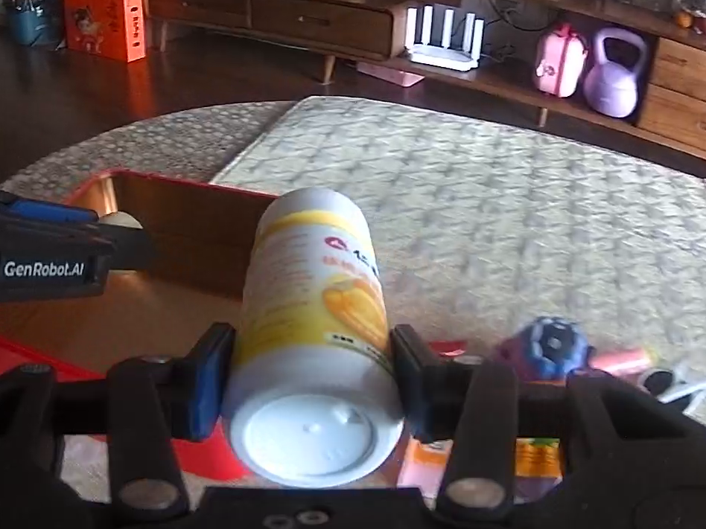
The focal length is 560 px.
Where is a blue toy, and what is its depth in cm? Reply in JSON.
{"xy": [547, 346], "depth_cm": 29.1}
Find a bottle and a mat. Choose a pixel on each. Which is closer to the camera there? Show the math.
Bottle: at (319, 294), depth ≈ 12.7 cm
Mat: at (550, 204), depth ≈ 50.1 cm
Depths: 12.7 < 50.1
Closer: bottle
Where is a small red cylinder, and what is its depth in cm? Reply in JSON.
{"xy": [625, 357], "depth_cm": 31.8}
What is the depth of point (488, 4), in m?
1.839
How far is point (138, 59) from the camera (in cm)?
228.9
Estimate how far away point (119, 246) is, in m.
0.184
